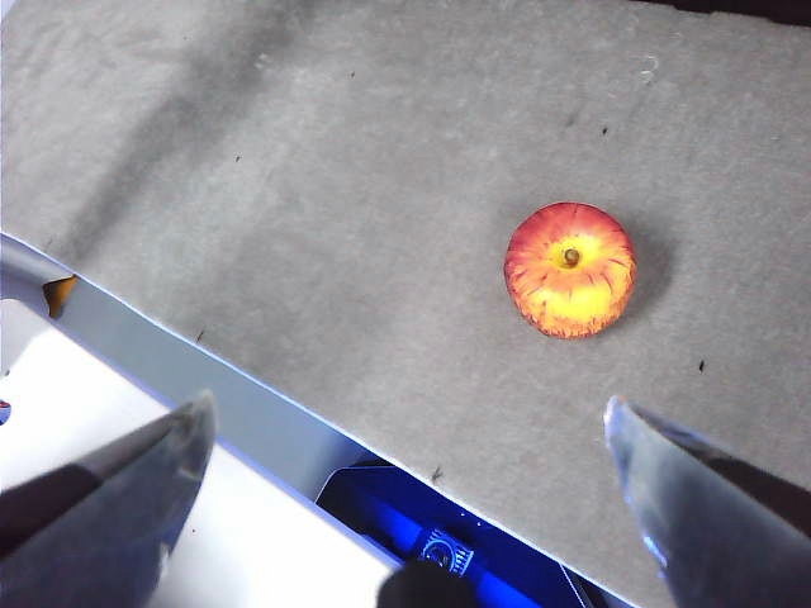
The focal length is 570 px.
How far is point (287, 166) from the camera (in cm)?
47.1
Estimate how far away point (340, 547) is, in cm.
34.6
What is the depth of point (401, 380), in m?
0.37
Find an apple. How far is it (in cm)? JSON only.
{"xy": [570, 262], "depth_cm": 29.9}
